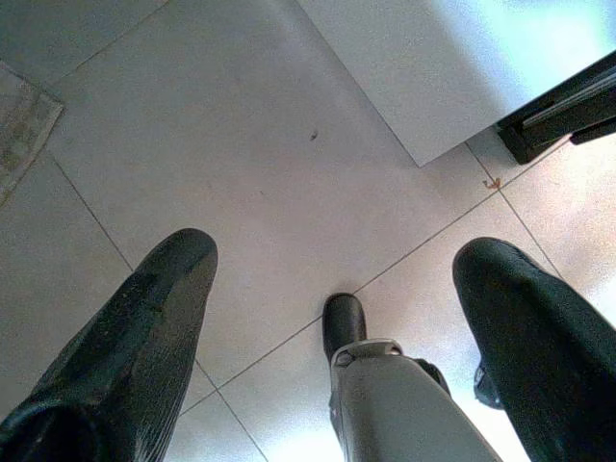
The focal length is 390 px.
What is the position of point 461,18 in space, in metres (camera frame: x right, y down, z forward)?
(0.131, -0.184, 0.339)

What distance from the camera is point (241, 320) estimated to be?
631 mm

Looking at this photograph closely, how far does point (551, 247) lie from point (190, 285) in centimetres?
68.8

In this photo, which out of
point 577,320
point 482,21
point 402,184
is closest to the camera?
point 577,320

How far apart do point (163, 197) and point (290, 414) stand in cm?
40.9

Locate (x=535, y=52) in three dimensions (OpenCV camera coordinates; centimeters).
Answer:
(17.1, -13.5, 29.6)

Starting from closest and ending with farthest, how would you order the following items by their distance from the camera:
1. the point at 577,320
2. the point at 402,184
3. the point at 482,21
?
1. the point at 577,320
2. the point at 482,21
3. the point at 402,184

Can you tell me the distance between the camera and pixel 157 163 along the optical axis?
63.7 centimetres

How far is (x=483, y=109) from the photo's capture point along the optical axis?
0.397 metres

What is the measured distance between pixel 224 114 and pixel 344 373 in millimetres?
470

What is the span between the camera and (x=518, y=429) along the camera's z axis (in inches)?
3.10

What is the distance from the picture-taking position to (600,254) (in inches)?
24.81

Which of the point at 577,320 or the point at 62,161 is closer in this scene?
the point at 577,320

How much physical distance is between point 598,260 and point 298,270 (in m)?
0.487

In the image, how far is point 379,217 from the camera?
0.627m

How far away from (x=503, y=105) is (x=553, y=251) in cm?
36.8

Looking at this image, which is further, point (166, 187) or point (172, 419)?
point (166, 187)

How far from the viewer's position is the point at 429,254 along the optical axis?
62.8 centimetres

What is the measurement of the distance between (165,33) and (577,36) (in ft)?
1.955

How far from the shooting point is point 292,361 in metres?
0.631

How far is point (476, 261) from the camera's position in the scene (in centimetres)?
9.6

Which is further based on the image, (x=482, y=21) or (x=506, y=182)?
(x=506, y=182)

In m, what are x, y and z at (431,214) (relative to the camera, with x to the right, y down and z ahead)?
(0.192, -0.025, 0.627)
